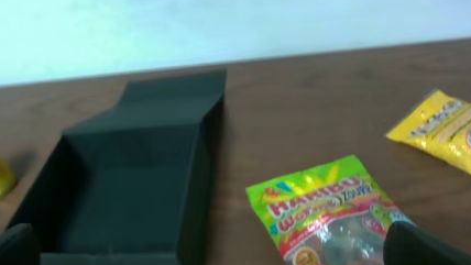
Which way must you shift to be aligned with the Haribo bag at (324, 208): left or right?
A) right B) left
A
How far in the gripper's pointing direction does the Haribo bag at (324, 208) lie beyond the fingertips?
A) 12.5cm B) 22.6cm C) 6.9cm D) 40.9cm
B
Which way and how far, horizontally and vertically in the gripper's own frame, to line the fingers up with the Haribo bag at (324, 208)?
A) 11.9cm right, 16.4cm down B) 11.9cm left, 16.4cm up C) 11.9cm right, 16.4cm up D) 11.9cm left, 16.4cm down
A
